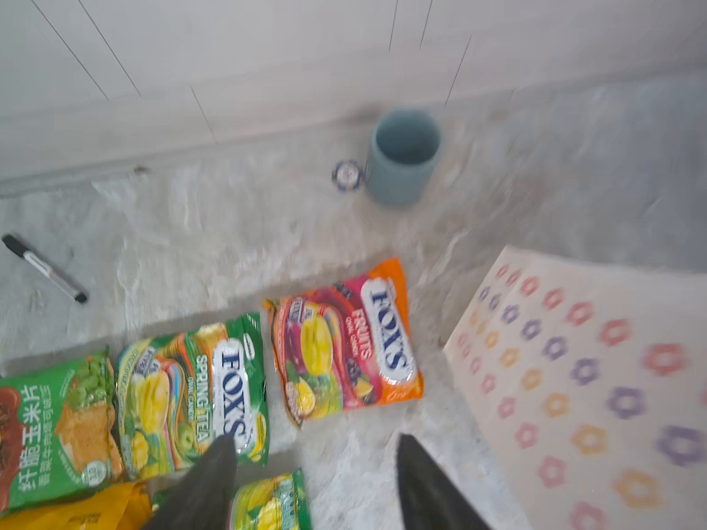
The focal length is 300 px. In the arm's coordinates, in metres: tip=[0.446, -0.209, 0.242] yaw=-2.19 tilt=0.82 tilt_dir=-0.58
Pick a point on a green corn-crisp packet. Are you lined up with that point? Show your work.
Green corn-crisp packet: pixel (49, 418)
Spot straight below the gripper: (321, 414)
Offset right in the image ≈ -0.269 m
Offset up in the image ≈ -0.003 m
Image right, in the arm's axes = (cos(yaw), sin(yaw)) = (cos(-2.19), sin(-2.19)) = (-0.580, -0.814)
Image up, in the arm's axes = (-sin(yaw), cos(yaw)) = (0.814, -0.580)
Move = offset right * image right + offset up * image up = -0.269 * (-0.580, -0.814) + (-0.003) * (0.814, -0.580) = (0.154, 0.221) m
Target = tip + move = (0.446, -0.209) + (0.154, 0.221) = (0.600, 0.012) m
Length of the move = sqrt(0.154^2 + 0.221^2) = 0.269 m
Lined up (within 0.02 m)? 0.269 >= 0.02, so no
